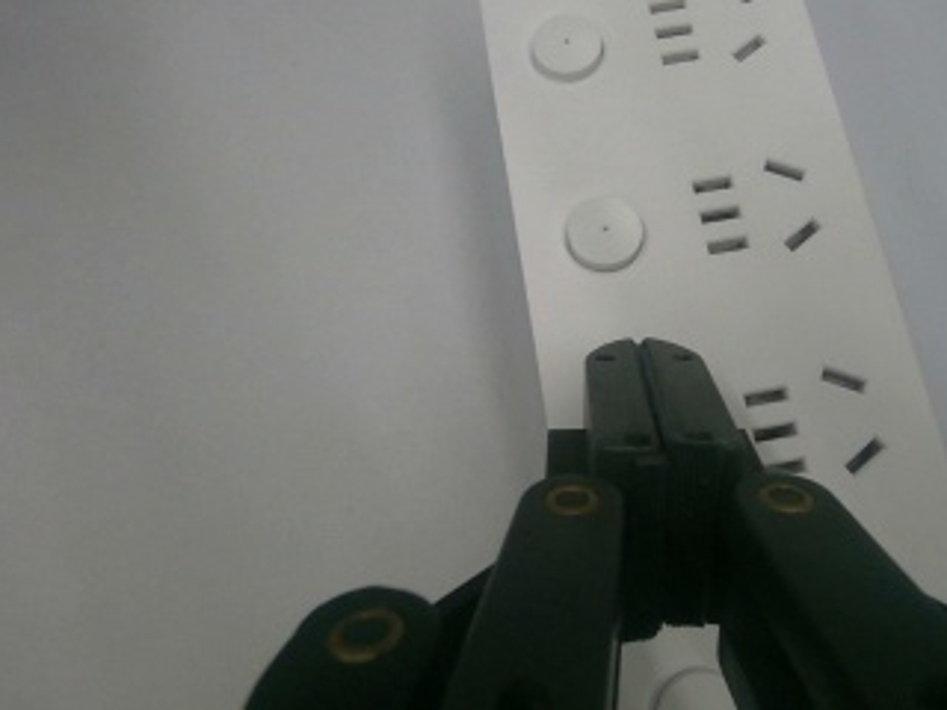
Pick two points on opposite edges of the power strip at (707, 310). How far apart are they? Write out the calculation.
True size ≈ 6.6 cm
Endpoints: (539, 363), (884, 255)
Size in the image = √((884 - 539)² + (363 - 255)²) = 362 px
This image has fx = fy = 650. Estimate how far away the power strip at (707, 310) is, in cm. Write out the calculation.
Distance = focal length × true size / size in the image = 650 × 6.6 / 362 = 11.9 cm
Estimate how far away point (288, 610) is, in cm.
13.5
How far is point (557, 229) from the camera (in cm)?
12.2
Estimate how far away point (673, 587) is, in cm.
7.4
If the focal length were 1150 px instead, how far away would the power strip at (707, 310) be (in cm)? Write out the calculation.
Distance = focal length × true size / size in the image = 1150 × 6.6 / 362 = 21.0 cm
